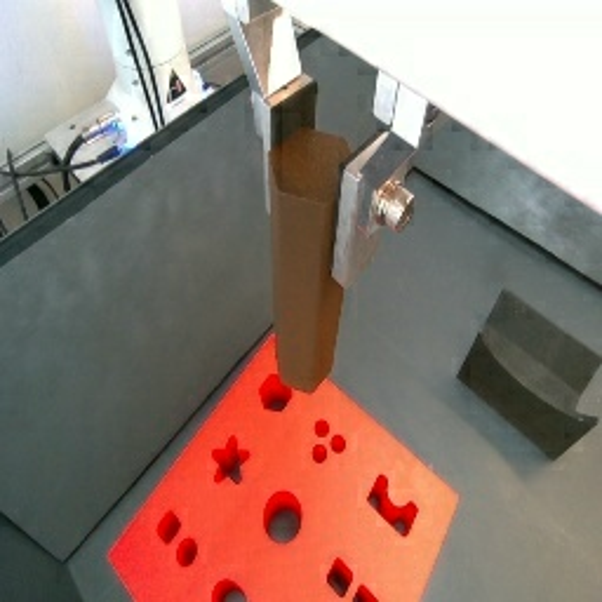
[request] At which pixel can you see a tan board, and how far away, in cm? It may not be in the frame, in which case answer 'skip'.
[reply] skip
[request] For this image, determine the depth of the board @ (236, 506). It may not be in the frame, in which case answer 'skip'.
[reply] about 34.4 centimetres
